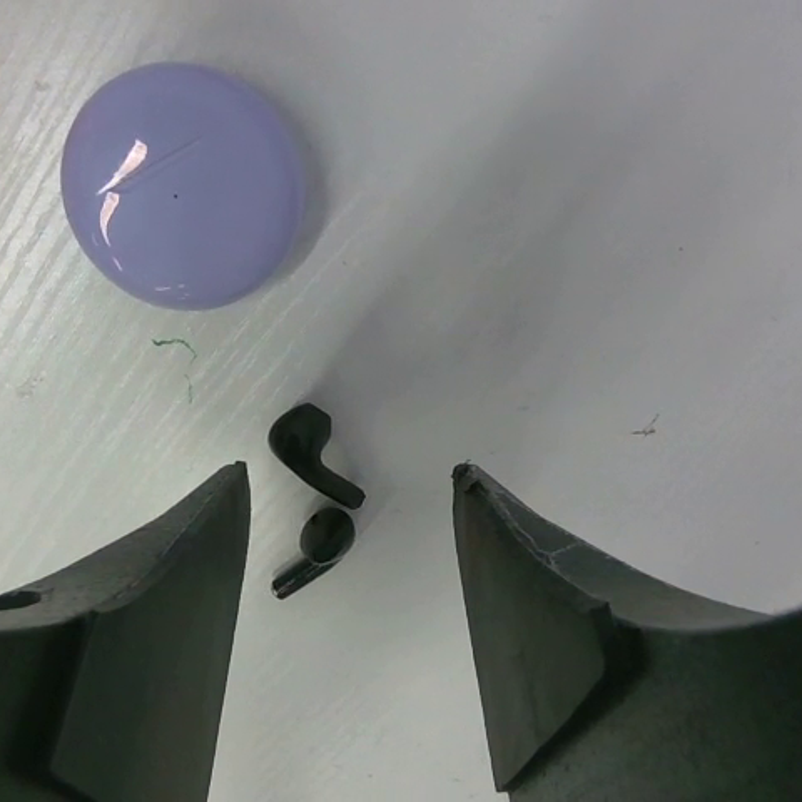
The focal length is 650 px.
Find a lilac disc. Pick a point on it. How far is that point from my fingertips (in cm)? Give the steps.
Where the fingertips would meet: at (351, 477), depth ≈ 14.9 cm
Lilac disc: at (182, 167), depth ≈ 12.8 cm
Ahead = object depth − fingertip depth = 12.8 − 14.9 = -2.1 cm
Right of the fingertips ≈ -3.3 cm
Down from the fingertips ≈ -6.3 cm
Total distance = √(ahead² + right² + down²) = √((-2.1)² + (-3.3)² + (-6.3)²) = 7.4 cm
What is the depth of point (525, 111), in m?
0.145
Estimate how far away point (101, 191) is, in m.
0.129
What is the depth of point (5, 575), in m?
0.178
